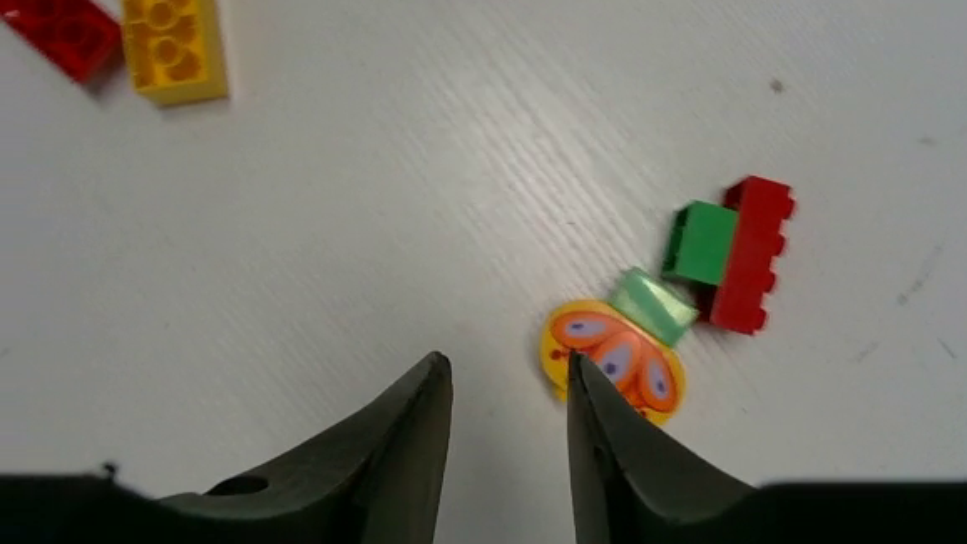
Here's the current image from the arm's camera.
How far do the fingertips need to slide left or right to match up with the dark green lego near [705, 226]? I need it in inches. Probably 2.9 inches right.
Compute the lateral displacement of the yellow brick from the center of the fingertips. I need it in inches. Best guess: 5.9 inches left.
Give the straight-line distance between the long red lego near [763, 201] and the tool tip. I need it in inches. I estimate 6.4 inches.
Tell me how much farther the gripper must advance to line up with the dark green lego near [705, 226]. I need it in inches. It's 4.3 inches.
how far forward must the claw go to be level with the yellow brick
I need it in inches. Approximately 6.9 inches.
